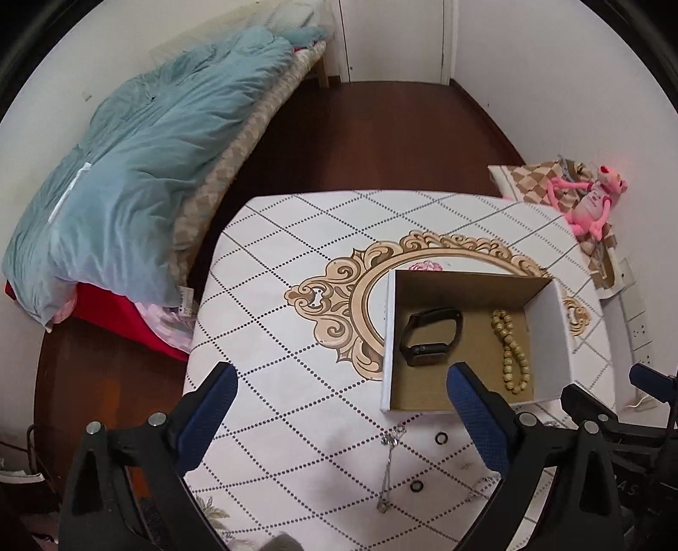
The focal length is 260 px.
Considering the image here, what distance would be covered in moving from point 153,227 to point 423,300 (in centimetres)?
37.5

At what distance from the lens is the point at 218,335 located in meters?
0.289

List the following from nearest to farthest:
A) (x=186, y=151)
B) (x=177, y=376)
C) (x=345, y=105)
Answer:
1. (x=186, y=151)
2. (x=177, y=376)
3. (x=345, y=105)

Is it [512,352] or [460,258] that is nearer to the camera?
[512,352]

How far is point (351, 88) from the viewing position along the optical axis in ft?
5.643

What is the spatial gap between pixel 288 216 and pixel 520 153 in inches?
50.36

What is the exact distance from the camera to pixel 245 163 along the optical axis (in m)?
1.245

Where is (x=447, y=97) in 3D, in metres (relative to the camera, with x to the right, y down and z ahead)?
(0.827, -1.393, 1.555)

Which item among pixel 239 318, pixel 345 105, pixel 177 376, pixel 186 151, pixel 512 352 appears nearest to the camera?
pixel 512 352

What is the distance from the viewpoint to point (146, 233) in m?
0.296

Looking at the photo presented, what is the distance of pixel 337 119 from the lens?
4.609 feet

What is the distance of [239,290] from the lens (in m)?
0.318

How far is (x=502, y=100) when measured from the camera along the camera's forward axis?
1012 mm

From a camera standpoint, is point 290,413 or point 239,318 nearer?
point 290,413

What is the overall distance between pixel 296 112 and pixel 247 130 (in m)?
1.198

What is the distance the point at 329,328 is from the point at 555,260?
338 mm

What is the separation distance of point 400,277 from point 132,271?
0.349 meters

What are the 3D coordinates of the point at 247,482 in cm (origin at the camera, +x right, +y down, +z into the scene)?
(-9.6, 21.3, 19.7)

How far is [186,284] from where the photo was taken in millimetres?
413

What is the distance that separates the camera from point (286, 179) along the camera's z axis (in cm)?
112.5

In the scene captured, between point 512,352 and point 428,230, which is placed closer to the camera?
point 512,352

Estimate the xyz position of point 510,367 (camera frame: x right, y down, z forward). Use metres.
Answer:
(0.183, 0.095, 0.222)

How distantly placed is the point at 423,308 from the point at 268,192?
100.1 centimetres
